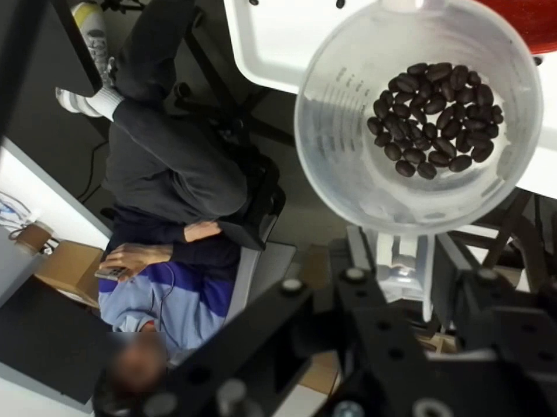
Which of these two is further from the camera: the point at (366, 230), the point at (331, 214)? the point at (331, 214)
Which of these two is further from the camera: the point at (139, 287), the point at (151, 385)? the point at (139, 287)
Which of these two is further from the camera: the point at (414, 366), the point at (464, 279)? the point at (464, 279)
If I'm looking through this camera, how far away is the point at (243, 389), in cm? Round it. approx. 9 centimeters
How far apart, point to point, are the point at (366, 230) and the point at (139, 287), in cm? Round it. approx. 166 centimeters
